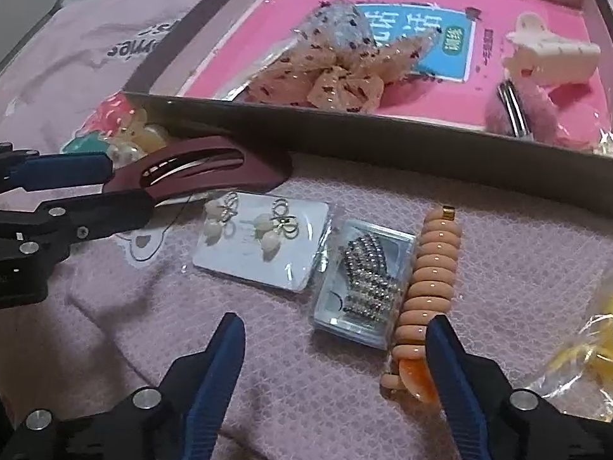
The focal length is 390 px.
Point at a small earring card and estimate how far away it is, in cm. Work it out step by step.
Location: (238, 254)
Opposite edges: (250, 280), (272, 195)
Size in the image = √((272 - 250)² + (280 - 195)²) = 88 px
True size ≈ 3.9 cm
Distance from the camera = focal length · true size / size in the image = 390 · 3.9 / 88 = 17.3 cm
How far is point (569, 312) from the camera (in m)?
0.139
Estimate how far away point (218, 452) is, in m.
0.136
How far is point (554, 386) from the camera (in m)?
0.122
